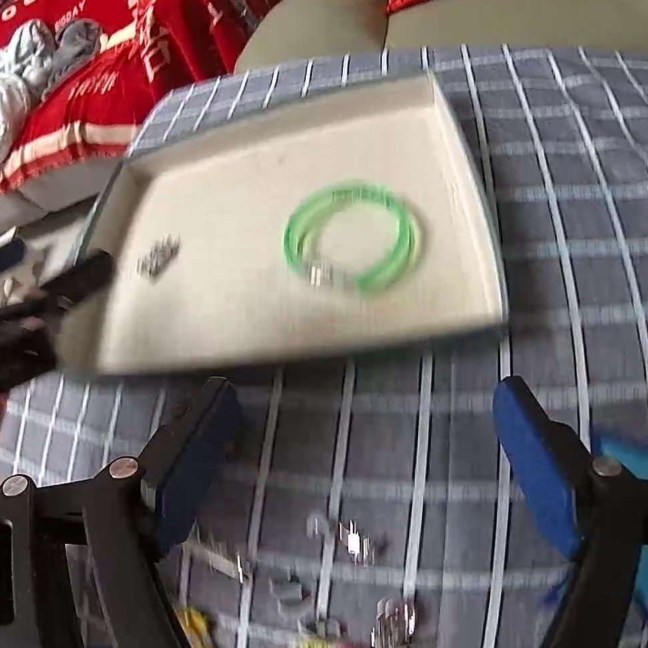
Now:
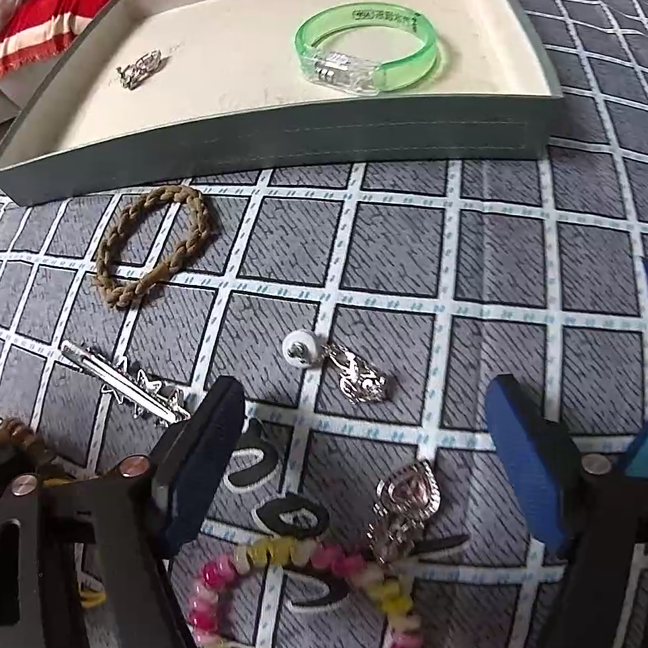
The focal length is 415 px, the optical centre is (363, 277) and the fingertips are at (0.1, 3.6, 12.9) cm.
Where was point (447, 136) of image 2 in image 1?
[419, 343]
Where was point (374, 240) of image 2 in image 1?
[366, 437]
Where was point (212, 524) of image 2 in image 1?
[272, 631]
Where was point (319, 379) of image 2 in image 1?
[334, 541]
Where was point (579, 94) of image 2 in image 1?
[545, 256]
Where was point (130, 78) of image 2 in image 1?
[149, 269]
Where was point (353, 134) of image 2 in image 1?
[340, 357]
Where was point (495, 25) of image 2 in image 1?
[460, 201]
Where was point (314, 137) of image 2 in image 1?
[312, 354]
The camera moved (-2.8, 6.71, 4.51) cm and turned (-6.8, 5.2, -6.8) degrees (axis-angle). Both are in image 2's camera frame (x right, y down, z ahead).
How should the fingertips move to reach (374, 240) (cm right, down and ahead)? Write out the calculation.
In image 1: (366, 437)
Lens distortion: too large to triangulate
Depth ≈ 15.1 cm
Right of the camera = (x - centre x) × depth / focal length = (374 - 363) × 15.1 / 415 = 0.4 cm
Down from the camera = (y - centre y) × depth / focal length = (240 - 277) × 15.1 / 415 = -1.3 cm
Offset = (right, down, depth) - fingertips = (0.4, -1.3, 15.1) - (0.1, 3.6, 12.9) = (0.3, -4.9, 2.2) cm
Would closing now pinch that exact spot? no
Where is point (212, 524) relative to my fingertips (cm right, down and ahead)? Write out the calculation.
In image 1: (272, 631)
Lens distortion: too large to triangulate
Depth ≈ 11.0 cm
Right of the camera ≈ -4.9 cm
Down from the camera ≈ 8.0 cm
Offset = (right, down, depth) - fingertips = (-4.9, 8.0, 11.0) - (0.1, 3.6, 12.9) = (-5.0, 4.4, -1.9) cm
Would closing now pinch that exact spot? no
